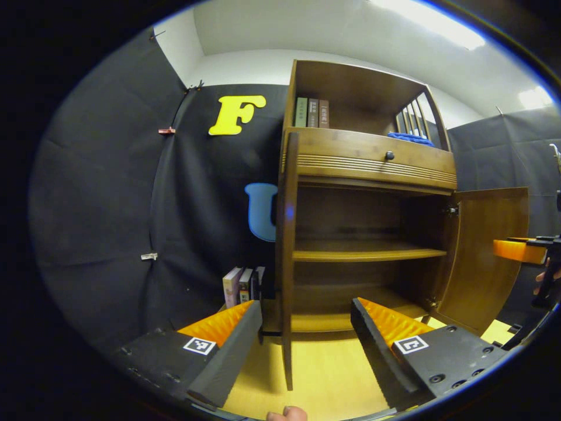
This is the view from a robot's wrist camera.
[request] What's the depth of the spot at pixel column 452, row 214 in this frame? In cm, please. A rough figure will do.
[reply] 38 centimeters
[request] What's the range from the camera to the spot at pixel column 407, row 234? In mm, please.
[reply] 678 millimeters
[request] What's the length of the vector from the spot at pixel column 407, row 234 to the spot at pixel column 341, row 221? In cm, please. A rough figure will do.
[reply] 31 centimeters
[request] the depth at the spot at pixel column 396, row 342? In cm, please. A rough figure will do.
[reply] 5 centimeters
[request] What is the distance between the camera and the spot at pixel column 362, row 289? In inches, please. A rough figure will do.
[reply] 29 inches
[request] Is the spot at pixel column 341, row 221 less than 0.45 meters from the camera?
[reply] No
